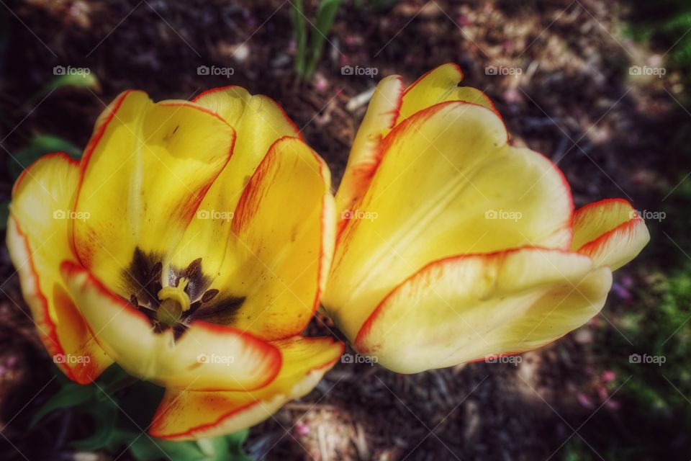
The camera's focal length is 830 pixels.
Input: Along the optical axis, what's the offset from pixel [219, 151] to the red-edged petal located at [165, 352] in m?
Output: -0.031 m
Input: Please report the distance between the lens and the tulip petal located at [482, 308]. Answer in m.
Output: 0.193 m
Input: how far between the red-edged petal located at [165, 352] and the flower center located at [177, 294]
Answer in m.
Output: 0.040 m
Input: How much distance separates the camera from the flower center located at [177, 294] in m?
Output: 0.217 m
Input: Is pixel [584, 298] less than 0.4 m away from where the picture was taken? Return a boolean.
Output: True
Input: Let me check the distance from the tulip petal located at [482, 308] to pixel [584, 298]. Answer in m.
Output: 0.023 m
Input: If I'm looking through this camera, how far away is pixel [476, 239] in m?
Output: 0.201 m
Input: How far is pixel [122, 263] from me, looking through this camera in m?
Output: 0.220 m
